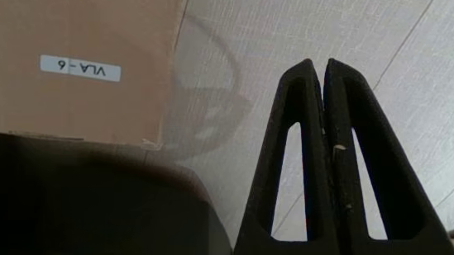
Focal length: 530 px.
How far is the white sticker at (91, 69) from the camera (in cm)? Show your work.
Real size ~ 4.1 cm
Endpoints: (40, 62), (120, 74)
Size in pixels = sqrt((120 - 40)**2 + (74 - 62)**2) = 81 px
Depth = focal length * real size / size in pixels = 530 * 4.1 / 81 = 26.8 cm
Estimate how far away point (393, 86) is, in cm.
54.9
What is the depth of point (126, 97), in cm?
29.6
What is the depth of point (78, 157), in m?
0.583
